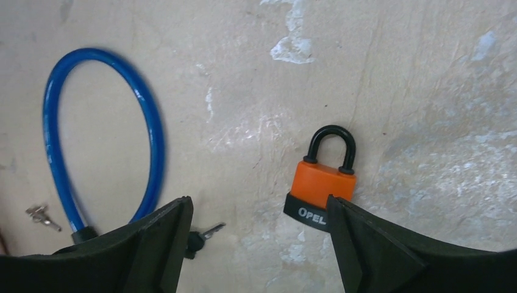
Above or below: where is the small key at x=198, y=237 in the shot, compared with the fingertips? Below.
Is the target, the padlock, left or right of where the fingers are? Right.
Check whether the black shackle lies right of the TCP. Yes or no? Yes.
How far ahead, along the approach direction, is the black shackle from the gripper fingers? 5.5 cm.
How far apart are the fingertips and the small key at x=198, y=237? 13.7 cm.
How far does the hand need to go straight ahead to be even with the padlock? 2.7 cm.
